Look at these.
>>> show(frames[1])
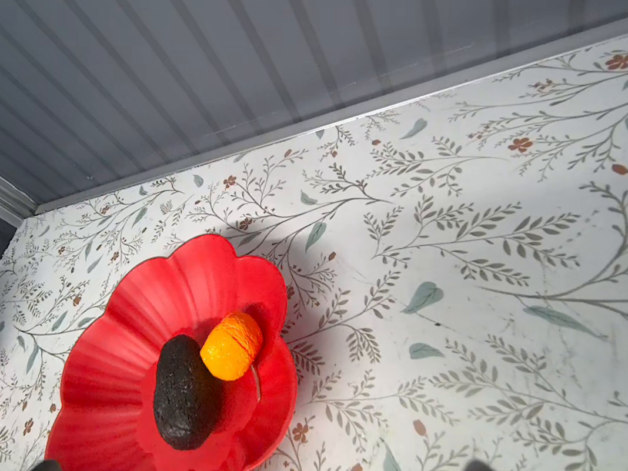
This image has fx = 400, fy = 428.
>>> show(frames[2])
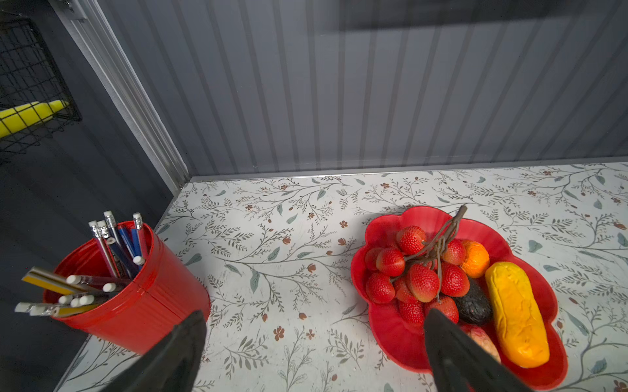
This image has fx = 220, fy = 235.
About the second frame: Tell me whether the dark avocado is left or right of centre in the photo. right
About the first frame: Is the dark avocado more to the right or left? left
